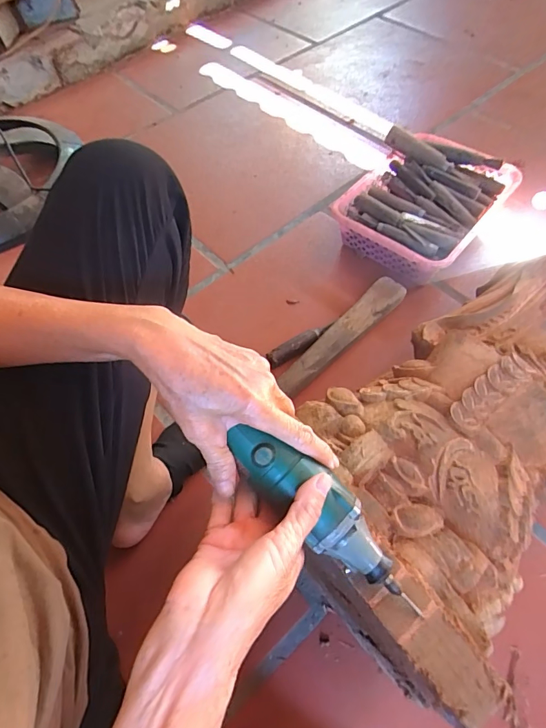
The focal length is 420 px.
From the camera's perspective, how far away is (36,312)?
299 millimetres

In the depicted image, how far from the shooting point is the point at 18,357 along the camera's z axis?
31.5 cm

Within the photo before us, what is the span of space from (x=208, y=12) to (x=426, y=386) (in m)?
1.539

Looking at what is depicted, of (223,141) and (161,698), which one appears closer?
(161,698)

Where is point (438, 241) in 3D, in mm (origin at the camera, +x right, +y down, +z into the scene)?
(285, -211, 720)

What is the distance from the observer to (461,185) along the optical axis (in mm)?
786

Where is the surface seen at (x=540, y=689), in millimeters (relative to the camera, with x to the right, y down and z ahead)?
(299, 363, 466)

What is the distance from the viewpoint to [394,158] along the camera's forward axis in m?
0.807

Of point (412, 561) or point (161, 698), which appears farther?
point (412, 561)

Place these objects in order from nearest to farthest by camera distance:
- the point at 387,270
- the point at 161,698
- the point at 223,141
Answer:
1. the point at 161,698
2. the point at 387,270
3. the point at 223,141

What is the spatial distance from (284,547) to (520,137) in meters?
1.198

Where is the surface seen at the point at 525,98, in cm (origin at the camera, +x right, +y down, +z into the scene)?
(64.3, -67.6, 106.3)

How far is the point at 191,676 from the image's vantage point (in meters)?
0.219

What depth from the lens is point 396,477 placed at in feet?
1.260

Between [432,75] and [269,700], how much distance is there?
142.4 centimetres

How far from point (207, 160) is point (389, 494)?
2.889 ft

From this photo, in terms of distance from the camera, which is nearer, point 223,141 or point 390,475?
point 390,475

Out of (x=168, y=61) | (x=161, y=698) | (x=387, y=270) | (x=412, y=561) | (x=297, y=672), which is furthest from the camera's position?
(x=168, y=61)

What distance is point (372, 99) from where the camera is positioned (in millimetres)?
1094

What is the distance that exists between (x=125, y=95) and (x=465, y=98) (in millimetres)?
919

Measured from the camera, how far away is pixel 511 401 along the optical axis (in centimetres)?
42.5

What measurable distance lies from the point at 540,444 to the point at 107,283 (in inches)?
17.25

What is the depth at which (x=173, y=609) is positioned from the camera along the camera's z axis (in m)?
0.242
